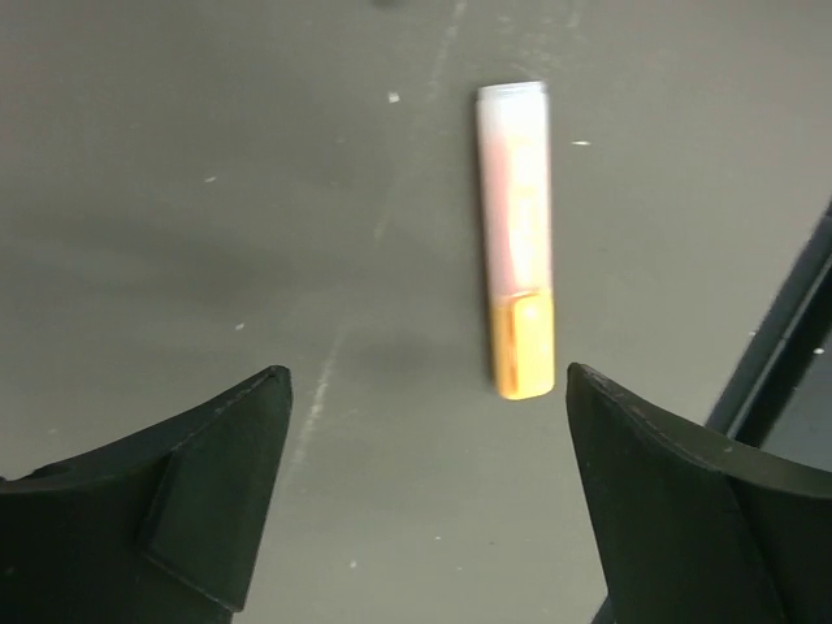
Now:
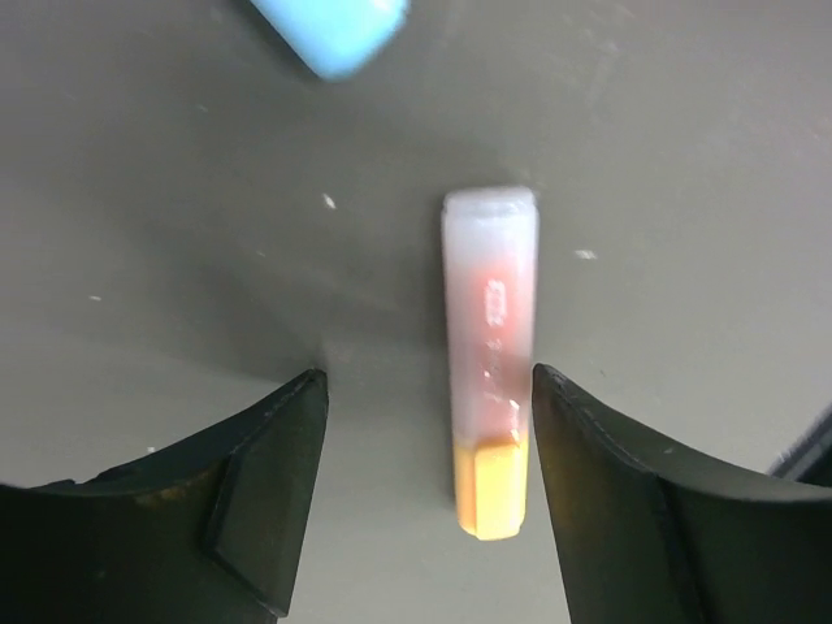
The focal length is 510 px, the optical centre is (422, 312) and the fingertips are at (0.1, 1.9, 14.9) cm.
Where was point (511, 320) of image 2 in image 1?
[532, 185]
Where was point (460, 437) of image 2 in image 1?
[496, 296]
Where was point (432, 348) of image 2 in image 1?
[470, 223]
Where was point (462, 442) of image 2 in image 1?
[498, 301]
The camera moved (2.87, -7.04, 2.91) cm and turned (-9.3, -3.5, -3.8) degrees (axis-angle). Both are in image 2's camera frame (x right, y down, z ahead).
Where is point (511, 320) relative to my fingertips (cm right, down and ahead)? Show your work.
In image 1: (532, 185)
Lens distortion: small
With the camera's turn undone = (532, 185) rotated by (9.3, 3.5, 3.8) degrees = (584, 99)
Disparity in y = 99 - 320 = -221 px
Pixels from centre = 99 - 312 = -213 px
Depth = (focal length * move down - pixels from centre * move ahead) / disparity = (510 * (-7.04) - (-213) * 2.91) / (-221) = (-3590.4 - (-619.83)) / (-221) = -2970.57 / (-221) = 13.4 cm
Right of the camera = (x - centre x) * depth / focal length = (511 - 422) * 13.4 / 510 = 2.3 cm
Down from the camera = (y - centre y) * depth / focal length = (320 - 312) * 13.4 / 510 = 0.2 cm
Offset = (right, down, depth) - fingertips = (2.3, 0.2, 13.4) - (0.1, 1.9, 14.9) = (2.2, -1.7, -1.5) cm
Would the fingertips close on that exact spot? no
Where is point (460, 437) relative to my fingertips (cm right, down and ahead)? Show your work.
In image 1: (496, 296)
Lens distortion: small
With the camera's turn undone = (496, 296) rotated by (9.3, 3.5, 3.8) degrees = (534, 218)
Disparity in y = 218 - 437 = -219 px
Pixels from centre = 218 - 312 = -94 px
Depth = (focal length * move down - pixels from centre * move ahead) / disparity = (510 * (-7.04) - (-94) * 2.91) / (-219) = (-3590.4 - (-273.54)) / (-219) = -3316.86 / (-219) = 15.1 cm
Right of the camera = (x - centre x) * depth / focal length = (460 - 422) * 15.1 / 510 = 1.1 cm
Down from the camera = (y - centre y) * depth / focal length = (437 - 312) * 15.1 / 510 = 3.7 cm
Offset = (right, down, depth) - fingertips = (1.1, 3.7, 15.1) - (0.1, 1.9, 14.9) = (1.0, 1.8, 0.2) cm
Would the fingertips close on that exact spot? maybe
